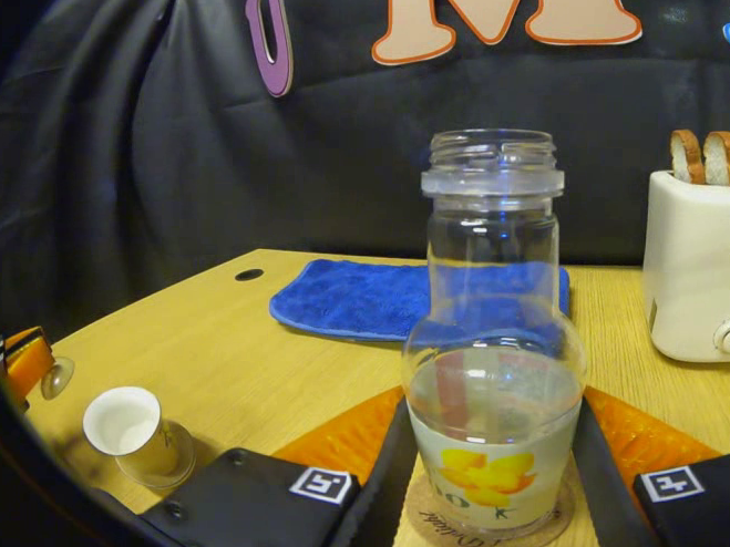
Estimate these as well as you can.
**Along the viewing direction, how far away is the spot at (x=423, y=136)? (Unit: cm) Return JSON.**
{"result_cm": 46.6}

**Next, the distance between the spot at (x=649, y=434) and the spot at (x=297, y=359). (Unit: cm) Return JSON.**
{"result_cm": 32.3}

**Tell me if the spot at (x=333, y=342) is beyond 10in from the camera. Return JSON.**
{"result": true}

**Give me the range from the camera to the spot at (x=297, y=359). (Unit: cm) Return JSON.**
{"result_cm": 35.5}

